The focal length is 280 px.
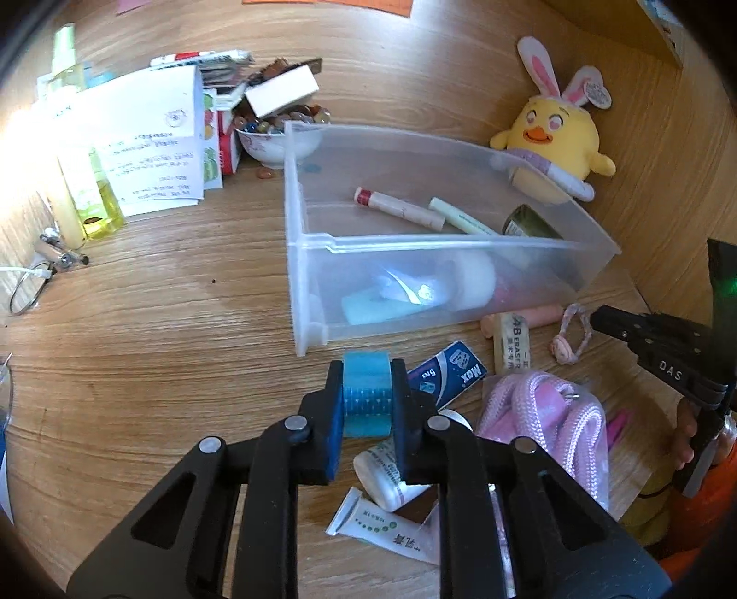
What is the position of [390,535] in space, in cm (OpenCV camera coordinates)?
(0.9, 9.7, 8.7)

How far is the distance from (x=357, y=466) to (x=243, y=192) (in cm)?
25.7

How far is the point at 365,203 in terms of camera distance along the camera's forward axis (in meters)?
0.245

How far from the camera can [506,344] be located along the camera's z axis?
156mm

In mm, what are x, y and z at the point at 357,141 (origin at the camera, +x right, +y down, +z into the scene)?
(-10, -132, 211)

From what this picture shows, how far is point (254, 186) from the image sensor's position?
25.8cm

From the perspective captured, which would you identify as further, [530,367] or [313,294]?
[530,367]

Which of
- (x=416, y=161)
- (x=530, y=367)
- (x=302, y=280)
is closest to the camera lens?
(x=302, y=280)

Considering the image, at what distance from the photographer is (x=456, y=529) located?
40mm

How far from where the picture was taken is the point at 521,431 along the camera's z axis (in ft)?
0.350

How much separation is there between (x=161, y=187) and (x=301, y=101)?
0.171 metres

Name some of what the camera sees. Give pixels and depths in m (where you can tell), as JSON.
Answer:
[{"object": "yellow bottle", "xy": [87, 197]}, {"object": "pale green tube", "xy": [460, 221], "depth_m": 0.245}, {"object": "blue tape roll", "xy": [365, 401], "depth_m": 0.100}, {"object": "clear plastic bin", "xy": [414, 243]}, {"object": "bead bowl", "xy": [272, 138], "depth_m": 0.232}, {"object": "lip balm stick", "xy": [395, 210], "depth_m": 0.242}]

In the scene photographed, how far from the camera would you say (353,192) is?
249 mm

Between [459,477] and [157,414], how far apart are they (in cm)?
14.4

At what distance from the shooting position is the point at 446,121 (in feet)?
1.188

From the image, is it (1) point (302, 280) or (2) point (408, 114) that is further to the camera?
(2) point (408, 114)

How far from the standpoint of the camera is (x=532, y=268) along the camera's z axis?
15.1 centimetres

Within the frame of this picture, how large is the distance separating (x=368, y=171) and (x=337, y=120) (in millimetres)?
160
